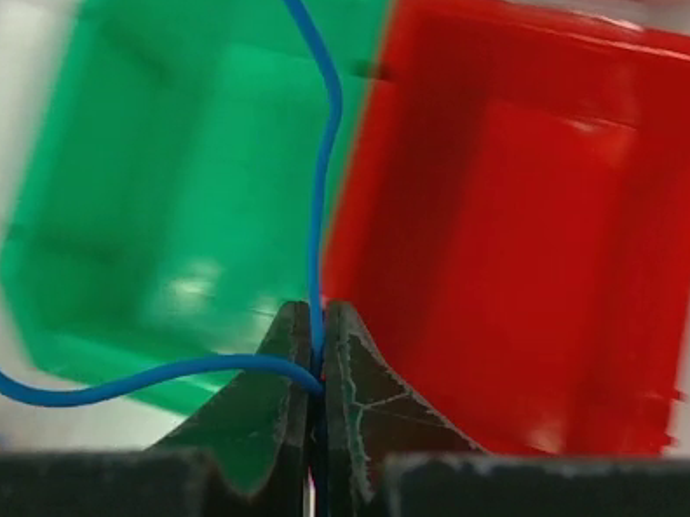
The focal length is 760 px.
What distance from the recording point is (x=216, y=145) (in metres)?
0.353

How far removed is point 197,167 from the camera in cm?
35.3

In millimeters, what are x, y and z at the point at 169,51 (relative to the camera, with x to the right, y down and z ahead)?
(-80, -94, 336)

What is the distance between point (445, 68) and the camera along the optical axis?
11.61 inches

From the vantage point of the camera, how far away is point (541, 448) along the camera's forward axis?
12.18 inches

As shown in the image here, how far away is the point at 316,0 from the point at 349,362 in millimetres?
205

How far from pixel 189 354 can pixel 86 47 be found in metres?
0.132

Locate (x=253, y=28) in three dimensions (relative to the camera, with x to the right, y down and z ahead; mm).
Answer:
(-40, -101, 327)

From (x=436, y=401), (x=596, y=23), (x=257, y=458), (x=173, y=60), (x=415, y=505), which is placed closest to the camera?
(x=415, y=505)

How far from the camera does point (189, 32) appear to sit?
0.336 m

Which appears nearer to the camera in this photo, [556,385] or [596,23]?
[596,23]

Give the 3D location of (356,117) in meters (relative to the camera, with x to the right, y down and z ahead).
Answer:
(0.004, -0.051, 0.269)

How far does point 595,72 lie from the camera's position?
274 mm

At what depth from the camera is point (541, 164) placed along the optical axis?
12.80 inches

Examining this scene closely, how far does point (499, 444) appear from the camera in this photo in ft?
1.026

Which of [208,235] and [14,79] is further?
[14,79]

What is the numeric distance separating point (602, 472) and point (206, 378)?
0.276m

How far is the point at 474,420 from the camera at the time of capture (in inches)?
12.42

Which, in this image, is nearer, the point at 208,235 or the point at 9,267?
the point at 9,267

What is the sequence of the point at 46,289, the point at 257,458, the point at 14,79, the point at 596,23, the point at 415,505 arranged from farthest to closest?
1. the point at 14,79
2. the point at 46,289
3. the point at 596,23
4. the point at 257,458
5. the point at 415,505

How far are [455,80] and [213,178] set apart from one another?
0.121m

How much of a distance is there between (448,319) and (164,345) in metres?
0.122

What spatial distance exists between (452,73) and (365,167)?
69 mm
